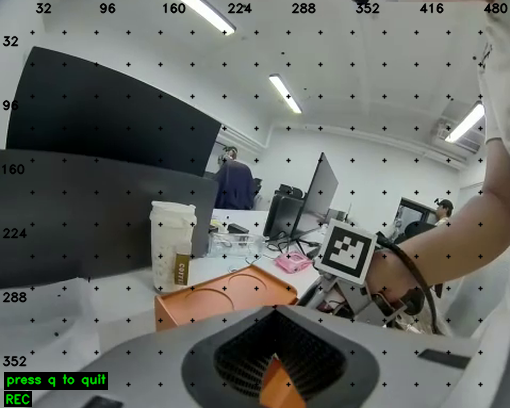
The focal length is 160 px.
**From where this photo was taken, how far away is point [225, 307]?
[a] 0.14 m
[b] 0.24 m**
[b] 0.24 m

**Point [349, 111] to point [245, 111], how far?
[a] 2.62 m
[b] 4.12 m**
[a] 2.62 m

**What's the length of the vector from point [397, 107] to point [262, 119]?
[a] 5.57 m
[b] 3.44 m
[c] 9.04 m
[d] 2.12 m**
[b] 3.44 m

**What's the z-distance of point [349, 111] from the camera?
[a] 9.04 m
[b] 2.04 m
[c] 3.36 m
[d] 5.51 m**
[c] 3.36 m

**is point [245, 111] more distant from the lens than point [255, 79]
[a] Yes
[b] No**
[a] Yes

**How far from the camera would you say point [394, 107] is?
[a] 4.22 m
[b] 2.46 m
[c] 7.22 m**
[b] 2.46 m

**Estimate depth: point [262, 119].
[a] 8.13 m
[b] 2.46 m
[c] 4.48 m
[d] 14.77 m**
[c] 4.48 m

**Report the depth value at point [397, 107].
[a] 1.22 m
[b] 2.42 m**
[b] 2.42 m

